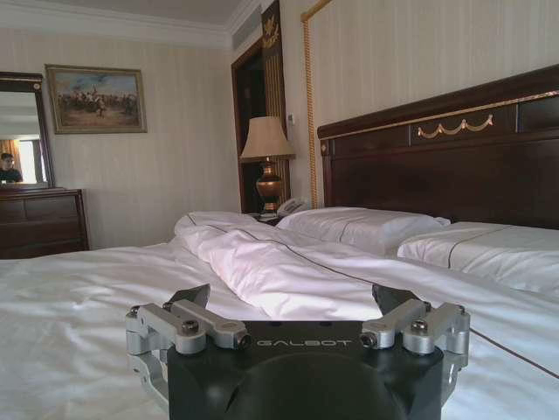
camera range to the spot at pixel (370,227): 4.6 ft
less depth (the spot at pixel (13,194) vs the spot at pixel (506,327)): the spot at pixel (506,327)
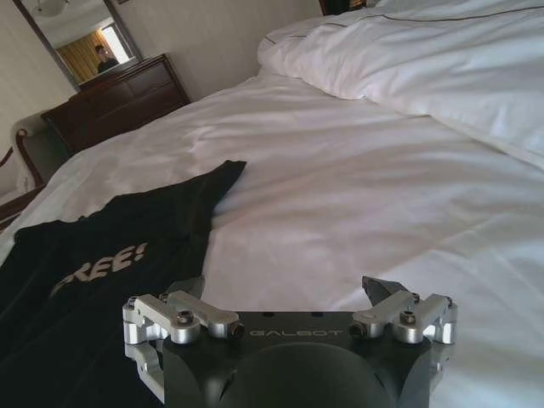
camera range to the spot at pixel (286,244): 1.2 ft
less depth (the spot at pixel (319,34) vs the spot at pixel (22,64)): the spot at pixel (319,34)
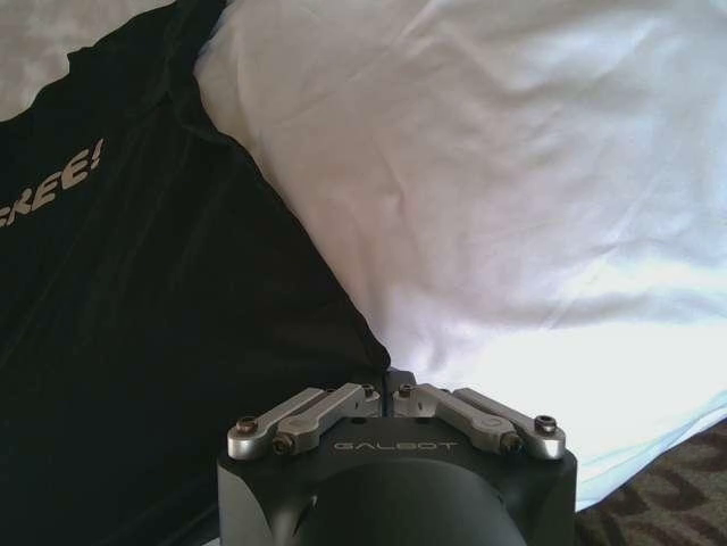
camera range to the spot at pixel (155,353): 1.0 ft
